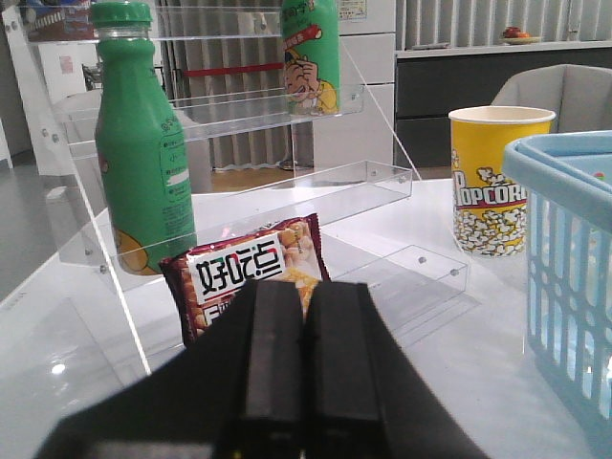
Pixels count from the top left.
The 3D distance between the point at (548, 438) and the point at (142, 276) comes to 31.4 cm.
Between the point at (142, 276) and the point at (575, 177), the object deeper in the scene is the point at (142, 276).
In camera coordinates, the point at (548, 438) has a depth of 32.9 cm.
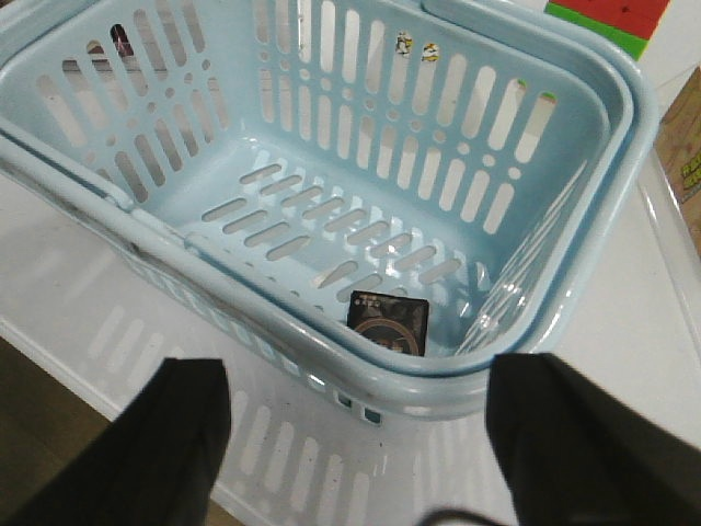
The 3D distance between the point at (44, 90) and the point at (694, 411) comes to 45.8 cm.
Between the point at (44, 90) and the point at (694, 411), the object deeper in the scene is the point at (694, 411).
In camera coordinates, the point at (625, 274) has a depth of 42.9 cm.
